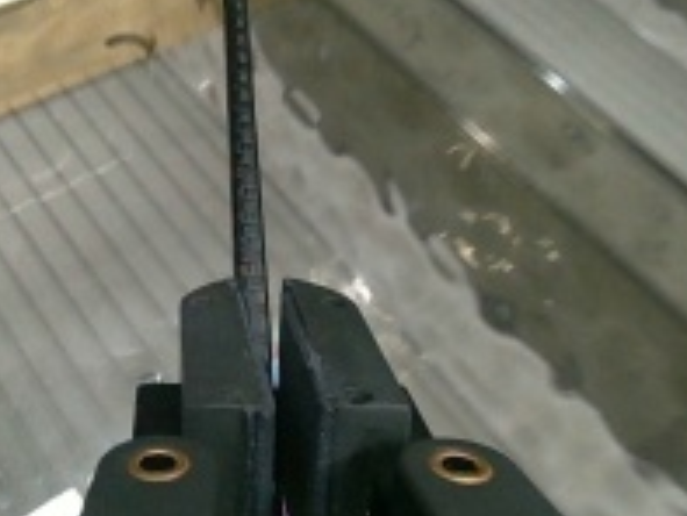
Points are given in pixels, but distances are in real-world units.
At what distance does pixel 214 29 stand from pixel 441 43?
105 millimetres

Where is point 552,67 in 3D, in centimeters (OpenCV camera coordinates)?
(8.1, -7.6, 32.9)

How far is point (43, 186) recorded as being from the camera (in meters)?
0.239

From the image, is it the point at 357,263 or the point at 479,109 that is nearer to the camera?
the point at 479,109

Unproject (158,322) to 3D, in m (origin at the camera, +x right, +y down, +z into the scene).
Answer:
(-0.056, 0.019, 0.221)

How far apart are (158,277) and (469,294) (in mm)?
91

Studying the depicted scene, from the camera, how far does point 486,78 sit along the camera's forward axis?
212 millimetres

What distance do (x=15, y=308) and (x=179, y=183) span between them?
69 mm

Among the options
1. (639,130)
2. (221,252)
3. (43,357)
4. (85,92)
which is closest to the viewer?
(43,357)

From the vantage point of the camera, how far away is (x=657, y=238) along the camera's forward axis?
0.196 m

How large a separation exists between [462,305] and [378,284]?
0.098 ft

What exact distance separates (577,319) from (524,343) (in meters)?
0.025

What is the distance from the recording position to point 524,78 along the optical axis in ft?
0.669

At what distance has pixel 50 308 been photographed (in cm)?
21.6

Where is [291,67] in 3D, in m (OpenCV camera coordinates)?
(-0.016, -0.056, 0.227)

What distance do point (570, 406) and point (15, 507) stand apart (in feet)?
0.503

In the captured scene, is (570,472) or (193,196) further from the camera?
(193,196)

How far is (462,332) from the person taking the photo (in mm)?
226

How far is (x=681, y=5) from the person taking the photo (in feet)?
1.151

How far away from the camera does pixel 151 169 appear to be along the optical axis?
25.1 cm

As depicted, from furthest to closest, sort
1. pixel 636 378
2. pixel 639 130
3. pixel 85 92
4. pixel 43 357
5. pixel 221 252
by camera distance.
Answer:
pixel 639 130, pixel 85 92, pixel 221 252, pixel 43 357, pixel 636 378

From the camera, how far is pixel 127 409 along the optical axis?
0.204 metres

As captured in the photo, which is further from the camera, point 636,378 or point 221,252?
point 221,252
